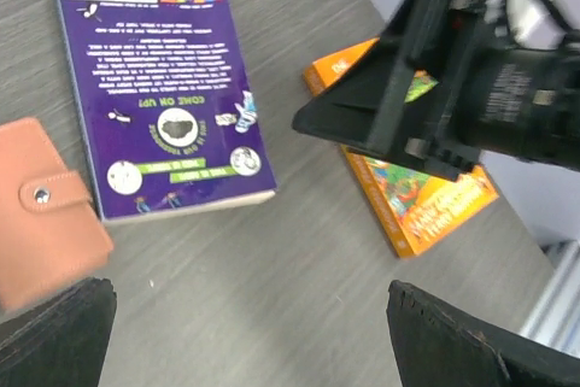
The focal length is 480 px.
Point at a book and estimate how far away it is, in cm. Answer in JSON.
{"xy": [164, 95], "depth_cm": 34.9}
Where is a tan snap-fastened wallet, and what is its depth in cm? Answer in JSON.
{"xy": [16, 207], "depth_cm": 29.3}
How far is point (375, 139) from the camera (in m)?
0.26
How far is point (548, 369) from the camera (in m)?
0.07
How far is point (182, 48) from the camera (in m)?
0.36
